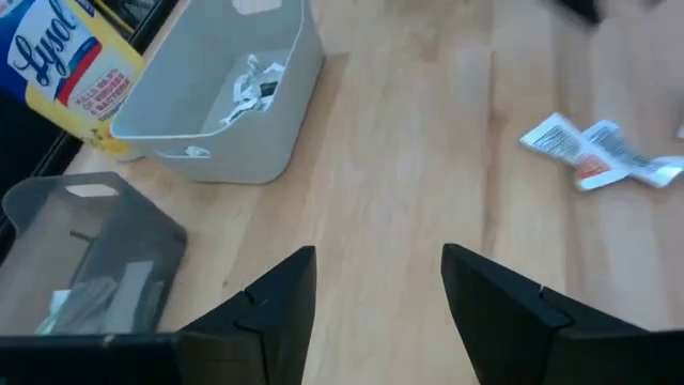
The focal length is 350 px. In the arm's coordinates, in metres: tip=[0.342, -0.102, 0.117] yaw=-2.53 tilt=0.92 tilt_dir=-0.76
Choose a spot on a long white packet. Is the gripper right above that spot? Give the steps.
Long white packet: at (554, 138)
Going straight down, the gripper lands at: (414, 329)
Gap right in the image ≈ 0.111 m
Gap up in the image ≈ 0.120 m
Image right, in the arm's axes = (cos(yaw), sin(yaw)) = (cos(-2.53), sin(-2.53)) = (-0.819, -0.574)
Image up, in the arm's axes = (-sin(yaw), cos(yaw)) = (0.574, -0.819)
Move = gap right × image right + gap up × image up = 0.111 × (-0.819, -0.574) + 0.120 × (0.574, -0.819) = (-0.022, -0.162) m
Goal = tip + move = (0.342, -0.102) + (-0.022, -0.162) = (0.320, -0.264) m
Distance to move = √((-0.022)² + (-0.162)²) = 0.163 m
Lined up (within 0.02 m)? 0.163 ≥ 0.02, so no
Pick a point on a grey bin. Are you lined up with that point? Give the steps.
Grey bin: at (179, 102)
Going straight down, the gripper lands at: (414, 329)
Gap right in the image ≈ -0.211 m
Gap up in the image ≈ 0.224 m
Image right, in the arm's axes = (cos(yaw), sin(yaw)) = (cos(-2.53), sin(-2.53)) = (-0.819, -0.574)
Image up, in the arm's axes = (-sin(yaw), cos(yaw)) = (0.574, -0.819)
Move = gap right × image right + gap up × image up = -0.211 × (-0.819, -0.574) + 0.224 × (0.574, -0.819) = (0.301, -0.062) m
Goal = tip + move = (0.342, -0.102) + (0.301, -0.062) = (0.643, -0.164) m
Distance to move = √(0.301² + (-0.062)²) = 0.307 m
Lined up (within 0.02 m)? 0.307 ≥ 0.02, so no
